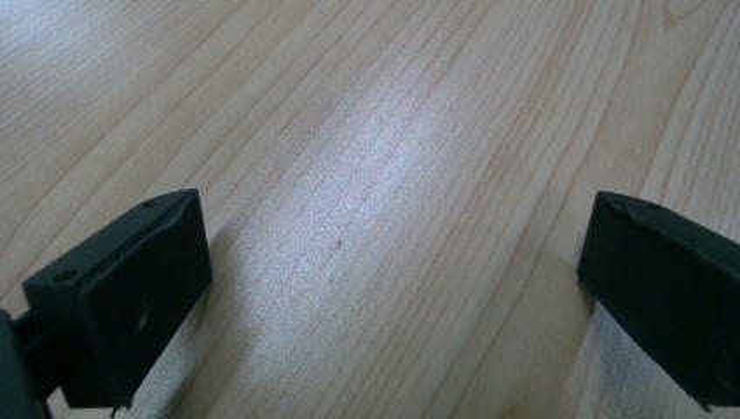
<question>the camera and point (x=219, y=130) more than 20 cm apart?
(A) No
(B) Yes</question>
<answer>A</answer>
